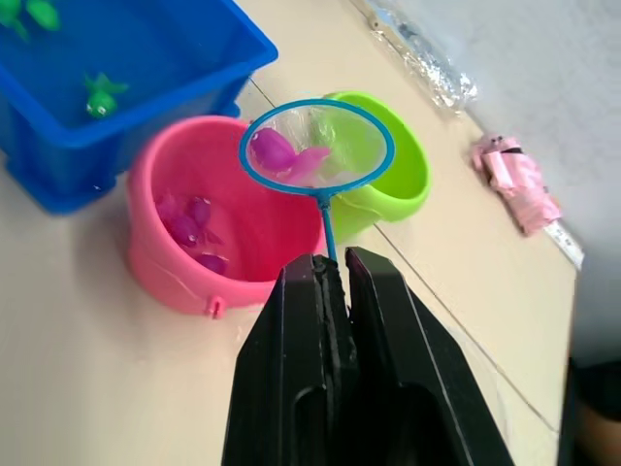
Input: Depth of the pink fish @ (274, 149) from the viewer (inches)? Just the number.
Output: 7.4
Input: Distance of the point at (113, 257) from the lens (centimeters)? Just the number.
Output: 25.3
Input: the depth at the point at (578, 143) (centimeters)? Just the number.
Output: 65.6
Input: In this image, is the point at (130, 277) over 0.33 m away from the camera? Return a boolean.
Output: false
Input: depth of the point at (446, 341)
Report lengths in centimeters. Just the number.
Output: 6.4
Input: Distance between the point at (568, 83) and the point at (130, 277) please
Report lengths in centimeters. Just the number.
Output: 71.4
